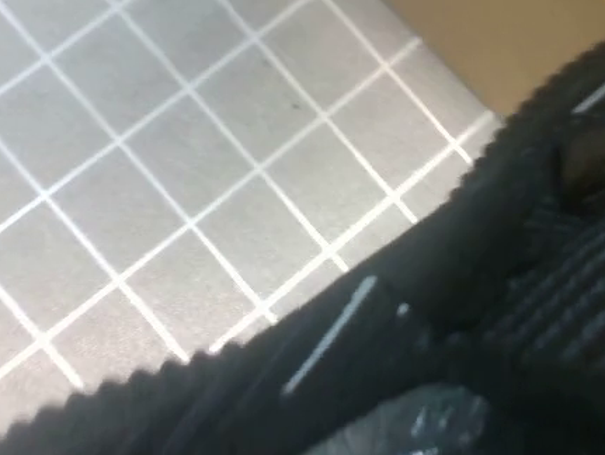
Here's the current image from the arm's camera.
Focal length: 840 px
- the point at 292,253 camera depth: 371 millimeters
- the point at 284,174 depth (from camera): 378 millimeters
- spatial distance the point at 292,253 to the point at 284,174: 36 millimeters
